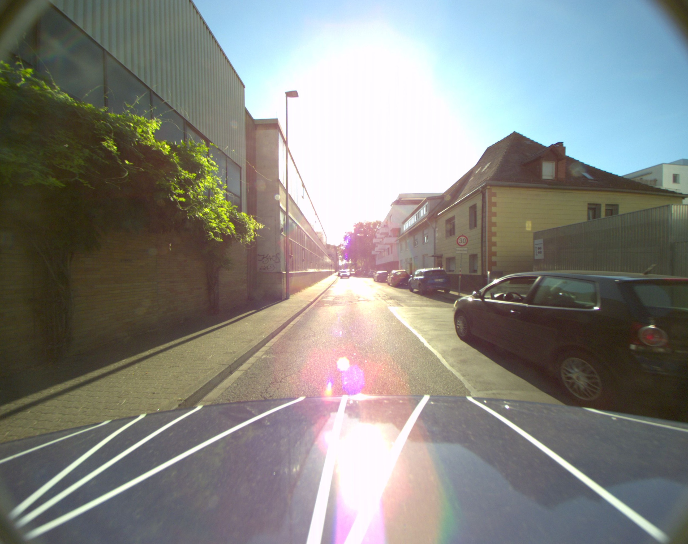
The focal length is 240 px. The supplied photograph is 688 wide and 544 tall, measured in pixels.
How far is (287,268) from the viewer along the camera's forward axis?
12.0 m

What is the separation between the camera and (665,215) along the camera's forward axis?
6002mm

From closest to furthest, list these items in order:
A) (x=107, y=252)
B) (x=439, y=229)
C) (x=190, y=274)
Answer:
(x=107, y=252), (x=190, y=274), (x=439, y=229)

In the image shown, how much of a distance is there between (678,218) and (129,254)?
12.7m

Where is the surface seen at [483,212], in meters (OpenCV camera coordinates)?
(7.65, -3.46, 13.40)

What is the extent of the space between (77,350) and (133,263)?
182 cm

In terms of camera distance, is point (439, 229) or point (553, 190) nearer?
point (553, 190)

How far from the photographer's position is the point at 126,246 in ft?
16.1

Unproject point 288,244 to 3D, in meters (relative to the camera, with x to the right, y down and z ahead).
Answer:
(-2.83, -1.50, 12.07)

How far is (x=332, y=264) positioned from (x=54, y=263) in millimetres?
62543

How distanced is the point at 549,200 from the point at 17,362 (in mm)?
20050

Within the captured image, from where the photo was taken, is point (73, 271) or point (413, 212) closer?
point (73, 271)

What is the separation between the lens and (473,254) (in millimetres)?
15220

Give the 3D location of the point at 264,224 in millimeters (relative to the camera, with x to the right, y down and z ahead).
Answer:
(-3889, -2393, 11596)

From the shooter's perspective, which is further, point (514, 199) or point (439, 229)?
point (439, 229)

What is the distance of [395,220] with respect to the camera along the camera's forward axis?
144ft

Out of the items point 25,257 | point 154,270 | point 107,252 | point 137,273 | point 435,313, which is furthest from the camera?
point 435,313

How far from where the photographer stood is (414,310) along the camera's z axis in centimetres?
800

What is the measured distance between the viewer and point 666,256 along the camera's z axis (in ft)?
19.5

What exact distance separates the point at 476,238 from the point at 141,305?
614 inches

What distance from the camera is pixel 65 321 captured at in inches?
148

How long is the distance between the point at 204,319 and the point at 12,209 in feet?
16.2

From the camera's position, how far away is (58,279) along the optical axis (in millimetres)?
3633
